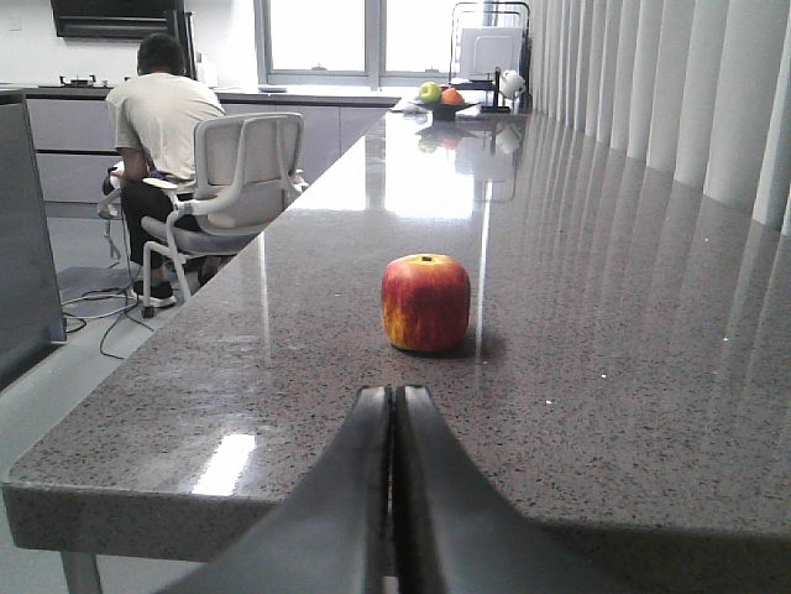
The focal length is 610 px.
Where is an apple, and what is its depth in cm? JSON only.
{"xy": [424, 285], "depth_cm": 41.8}
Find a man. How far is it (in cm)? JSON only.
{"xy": [157, 108], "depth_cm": 227.3}
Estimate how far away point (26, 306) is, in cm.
216.4
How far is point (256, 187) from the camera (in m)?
2.201
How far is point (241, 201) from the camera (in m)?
2.189
